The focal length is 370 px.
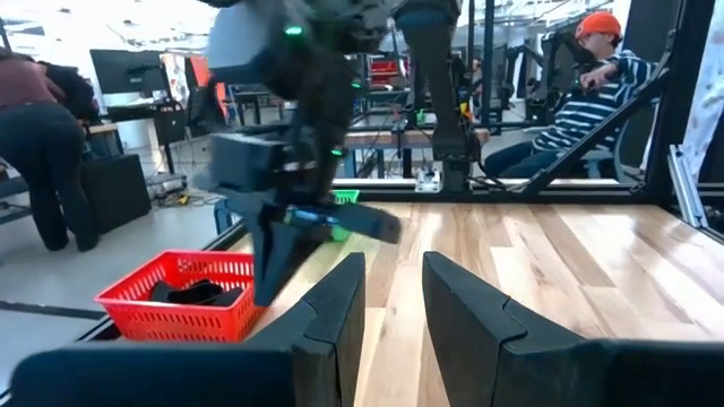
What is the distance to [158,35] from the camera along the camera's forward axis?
4.420m

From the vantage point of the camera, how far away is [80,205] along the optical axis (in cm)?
291.4

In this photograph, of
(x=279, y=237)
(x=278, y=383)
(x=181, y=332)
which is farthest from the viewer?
(x=181, y=332)

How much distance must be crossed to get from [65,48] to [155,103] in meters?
1.105

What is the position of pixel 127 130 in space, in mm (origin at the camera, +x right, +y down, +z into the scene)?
(-2779, -894, 4259)

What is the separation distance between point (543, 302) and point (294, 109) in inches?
13.26

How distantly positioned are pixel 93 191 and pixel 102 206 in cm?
15.0

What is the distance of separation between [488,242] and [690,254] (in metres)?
0.259

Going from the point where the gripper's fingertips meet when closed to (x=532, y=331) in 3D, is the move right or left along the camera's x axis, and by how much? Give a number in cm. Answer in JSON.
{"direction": "right", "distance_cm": 1.8}

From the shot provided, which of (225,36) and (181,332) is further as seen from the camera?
(181,332)

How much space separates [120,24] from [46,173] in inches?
93.41

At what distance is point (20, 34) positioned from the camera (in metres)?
3.839

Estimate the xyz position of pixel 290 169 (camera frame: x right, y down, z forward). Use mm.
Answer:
(-50, -26, 249)

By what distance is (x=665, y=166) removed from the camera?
64.1 cm

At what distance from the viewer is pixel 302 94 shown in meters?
0.266

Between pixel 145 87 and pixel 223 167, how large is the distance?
15.553ft

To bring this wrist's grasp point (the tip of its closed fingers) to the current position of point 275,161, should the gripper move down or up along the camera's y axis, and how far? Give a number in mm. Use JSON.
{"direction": "up", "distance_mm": 48}

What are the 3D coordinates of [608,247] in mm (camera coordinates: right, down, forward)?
(352, 58, 524)

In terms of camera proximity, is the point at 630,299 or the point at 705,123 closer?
the point at 630,299

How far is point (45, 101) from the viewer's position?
275.7cm

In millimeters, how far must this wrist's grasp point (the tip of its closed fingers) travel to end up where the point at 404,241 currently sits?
477

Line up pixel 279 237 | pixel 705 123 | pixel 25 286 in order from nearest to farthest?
pixel 279 237
pixel 25 286
pixel 705 123

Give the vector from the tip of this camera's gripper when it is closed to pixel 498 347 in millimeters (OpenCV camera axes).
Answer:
(12, 4, -49)

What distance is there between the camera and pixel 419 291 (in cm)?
44.4

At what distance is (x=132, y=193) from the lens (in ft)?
11.123

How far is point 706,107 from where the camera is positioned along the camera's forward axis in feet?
9.583

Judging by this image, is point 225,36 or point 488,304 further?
point 225,36
